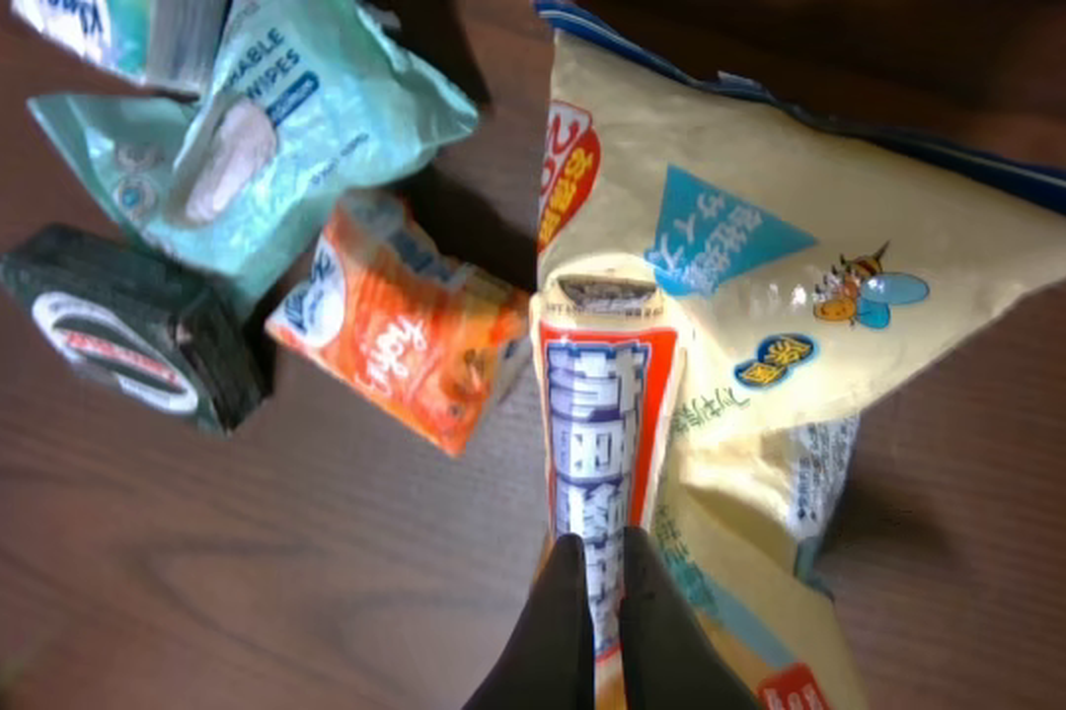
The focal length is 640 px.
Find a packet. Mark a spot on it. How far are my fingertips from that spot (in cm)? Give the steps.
Where the fingertips would meet: pixel (585, 587), depth ≈ 9.5 cm
Packet: pixel (401, 318), depth ≈ 17.4 cm
Forward = object depth − fingertip depth = 17.4 − 9.5 = 7.9 cm
Right of the fingertips ≈ -5.0 cm
Down from the fingertips ≈ -4.4 cm
Distance = √(forward² + right² + down²) = √(7.9² + (-5.0)² + (-4.4)²) = 10.3 cm
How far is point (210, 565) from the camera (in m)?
0.28
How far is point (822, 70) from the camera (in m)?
0.17
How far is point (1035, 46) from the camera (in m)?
0.16
